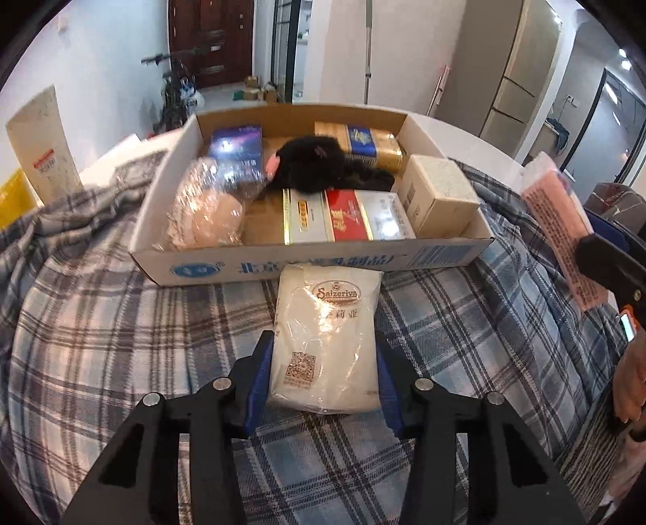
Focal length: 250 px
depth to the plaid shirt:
10 centimeters.
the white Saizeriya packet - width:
5 centimeters.
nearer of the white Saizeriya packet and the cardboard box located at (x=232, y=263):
The white Saizeriya packet.
